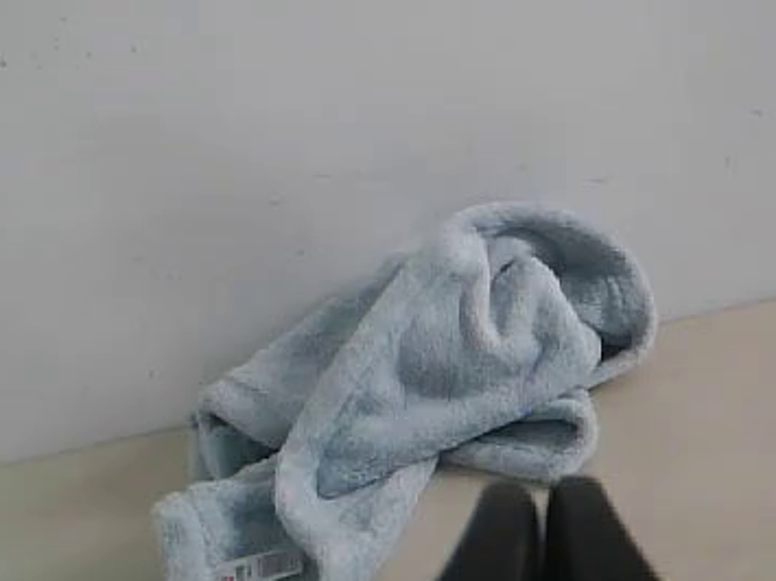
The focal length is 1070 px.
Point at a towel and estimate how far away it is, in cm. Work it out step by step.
Pixel: (409, 392)
Edge pixels: (166, 579), (633, 263)
Size in the image = √((633 - 166)² + (579 - 263)²) = 564 px
True size ≈ 30.7 cm
Depth = focal length · true size / size in the image = 1070 · 30.7 / 564 = 58.2 cm
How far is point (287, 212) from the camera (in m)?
0.710
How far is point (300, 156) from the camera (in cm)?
69.1
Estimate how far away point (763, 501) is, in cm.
50.3
